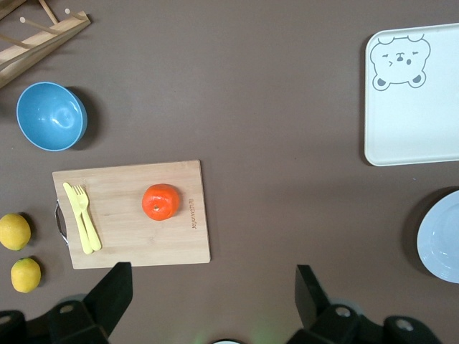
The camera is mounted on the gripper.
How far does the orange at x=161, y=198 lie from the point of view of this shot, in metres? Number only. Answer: 0.554
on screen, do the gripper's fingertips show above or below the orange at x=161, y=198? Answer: below
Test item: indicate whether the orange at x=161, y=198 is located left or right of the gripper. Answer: left
